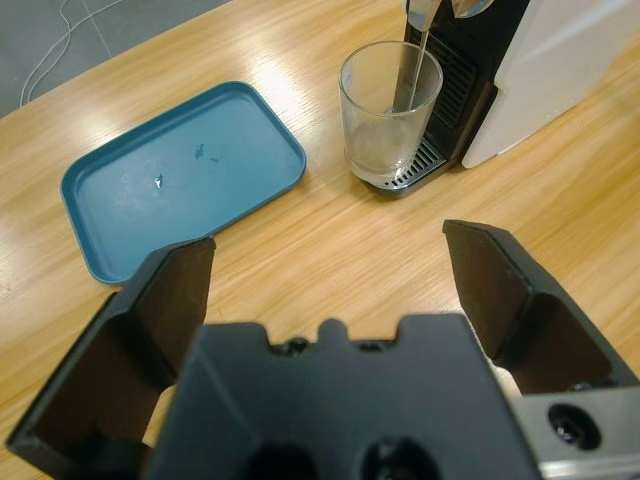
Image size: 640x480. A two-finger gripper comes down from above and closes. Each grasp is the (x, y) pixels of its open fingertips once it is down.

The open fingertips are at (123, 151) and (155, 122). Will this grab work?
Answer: No

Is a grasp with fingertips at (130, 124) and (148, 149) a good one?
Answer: Yes

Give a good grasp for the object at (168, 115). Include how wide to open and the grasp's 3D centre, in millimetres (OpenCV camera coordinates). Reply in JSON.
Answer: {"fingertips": [[210, 220], [222, 242]], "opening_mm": 28, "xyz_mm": [-109, -28, 293]}

